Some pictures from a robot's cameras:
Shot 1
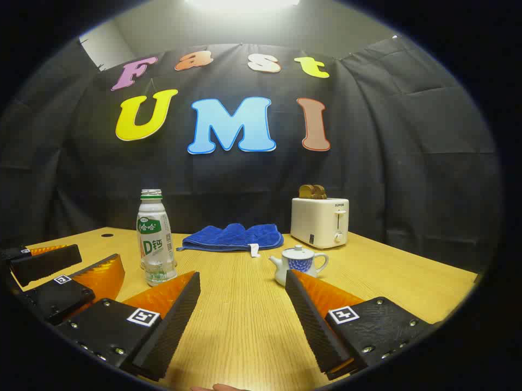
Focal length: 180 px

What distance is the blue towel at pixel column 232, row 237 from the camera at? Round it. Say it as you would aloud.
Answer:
fifty centimetres
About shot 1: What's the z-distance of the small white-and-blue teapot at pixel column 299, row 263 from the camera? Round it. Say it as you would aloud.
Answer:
twenty-seven centimetres
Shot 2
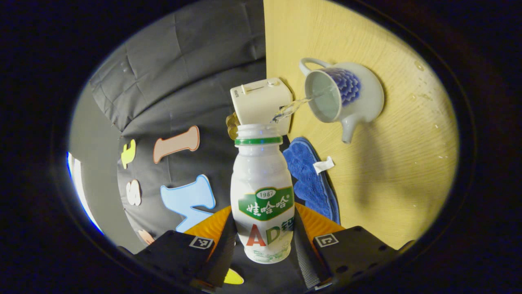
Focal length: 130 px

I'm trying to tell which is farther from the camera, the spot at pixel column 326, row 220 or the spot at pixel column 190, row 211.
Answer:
the spot at pixel column 190, row 211
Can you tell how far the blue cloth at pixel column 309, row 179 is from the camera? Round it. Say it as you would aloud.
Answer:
thirty-two centimetres
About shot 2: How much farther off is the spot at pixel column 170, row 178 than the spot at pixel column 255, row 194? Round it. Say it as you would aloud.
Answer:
thirty-six centimetres
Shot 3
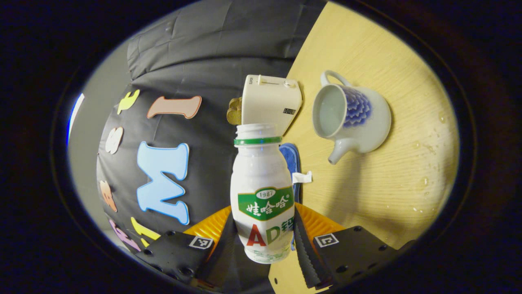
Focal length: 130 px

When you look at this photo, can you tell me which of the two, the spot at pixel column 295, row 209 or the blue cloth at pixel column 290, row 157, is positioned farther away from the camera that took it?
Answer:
the blue cloth at pixel column 290, row 157
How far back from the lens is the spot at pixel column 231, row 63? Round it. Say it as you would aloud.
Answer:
thirty-nine centimetres
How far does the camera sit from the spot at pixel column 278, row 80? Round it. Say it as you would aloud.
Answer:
thirty-one centimetres
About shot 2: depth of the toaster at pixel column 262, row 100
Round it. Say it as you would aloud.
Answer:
thirty centimetres
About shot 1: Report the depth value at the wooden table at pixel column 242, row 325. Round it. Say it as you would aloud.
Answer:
sixteen centimetres
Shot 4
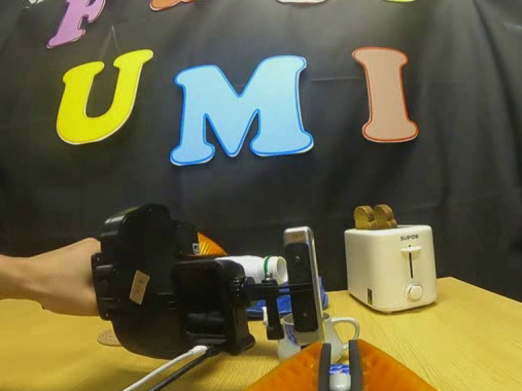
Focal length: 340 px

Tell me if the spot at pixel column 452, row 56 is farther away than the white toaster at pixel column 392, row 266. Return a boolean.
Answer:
true
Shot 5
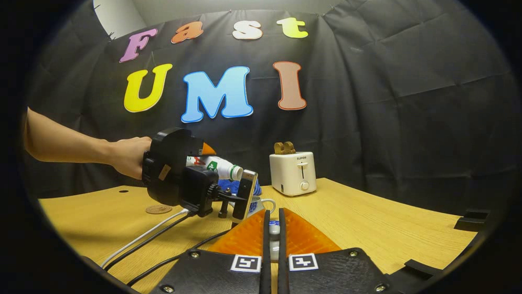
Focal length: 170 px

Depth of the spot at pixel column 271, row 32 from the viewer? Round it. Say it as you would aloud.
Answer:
eighty-six centimetres
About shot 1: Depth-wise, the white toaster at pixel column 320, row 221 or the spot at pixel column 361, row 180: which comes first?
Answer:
the white toaster at pixel column 320, row 221
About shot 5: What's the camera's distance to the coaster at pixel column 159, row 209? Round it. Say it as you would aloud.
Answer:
forty-three centimetres
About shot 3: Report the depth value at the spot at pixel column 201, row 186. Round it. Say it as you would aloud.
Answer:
forty-two centimetres
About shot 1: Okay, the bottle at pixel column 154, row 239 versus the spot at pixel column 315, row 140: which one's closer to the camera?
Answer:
the bottle at pixel column 154, row 239
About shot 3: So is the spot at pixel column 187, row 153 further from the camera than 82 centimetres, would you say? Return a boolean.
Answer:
false
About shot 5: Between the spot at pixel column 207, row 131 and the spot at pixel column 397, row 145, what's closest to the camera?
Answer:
the spot at pixel column 397, row 145
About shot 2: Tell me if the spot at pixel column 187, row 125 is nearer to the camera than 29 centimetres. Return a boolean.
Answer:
false
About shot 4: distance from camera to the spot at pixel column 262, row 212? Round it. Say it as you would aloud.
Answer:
seventy-eight centimetres
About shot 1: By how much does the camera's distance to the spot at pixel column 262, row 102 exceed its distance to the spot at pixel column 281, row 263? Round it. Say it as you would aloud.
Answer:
forty-two centimetres
